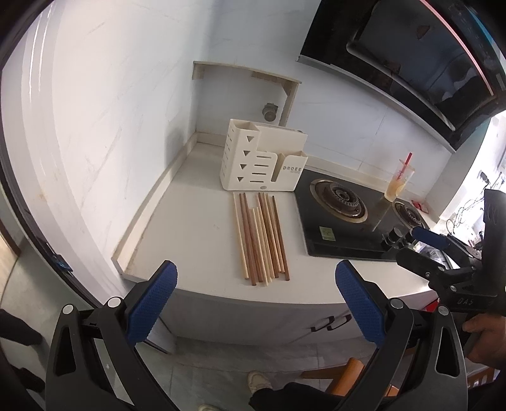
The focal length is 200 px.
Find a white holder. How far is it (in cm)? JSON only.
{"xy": [262, 156], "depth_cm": 45.4}
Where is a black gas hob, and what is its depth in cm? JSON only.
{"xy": [348, 220], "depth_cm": 50.5}
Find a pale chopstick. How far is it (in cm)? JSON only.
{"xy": [241, 236], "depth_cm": 38.0}
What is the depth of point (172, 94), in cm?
34.9
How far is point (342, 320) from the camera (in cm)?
46.0
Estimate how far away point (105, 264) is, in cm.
21.1
